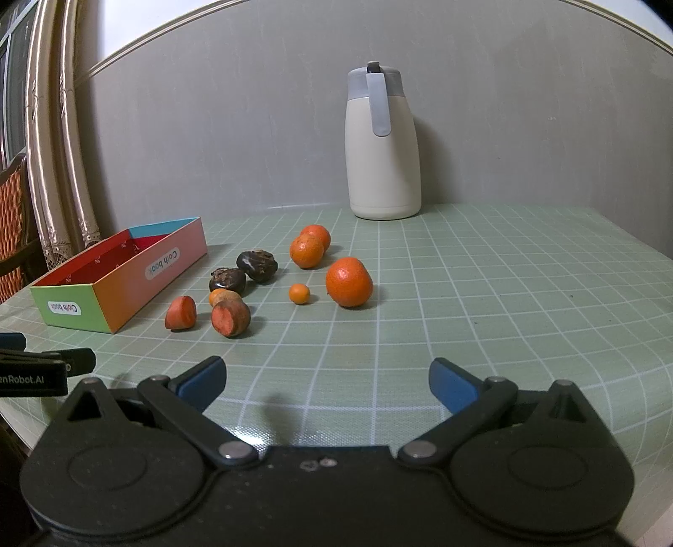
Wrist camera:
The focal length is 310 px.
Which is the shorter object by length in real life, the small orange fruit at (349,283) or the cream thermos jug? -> the small orange fruit
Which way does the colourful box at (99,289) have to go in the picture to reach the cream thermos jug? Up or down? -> up
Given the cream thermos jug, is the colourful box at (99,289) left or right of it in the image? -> left
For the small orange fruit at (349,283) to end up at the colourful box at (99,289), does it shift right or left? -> left
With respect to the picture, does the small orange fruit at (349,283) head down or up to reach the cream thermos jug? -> up
